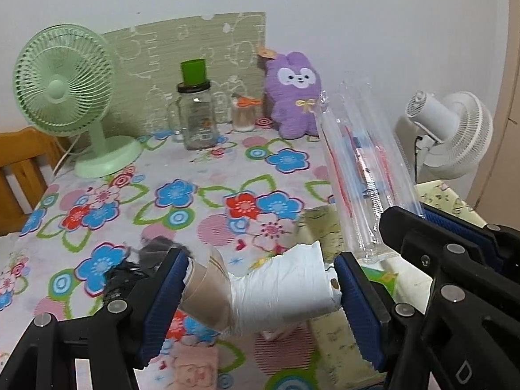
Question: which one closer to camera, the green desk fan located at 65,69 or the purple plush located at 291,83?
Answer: the green desk fan

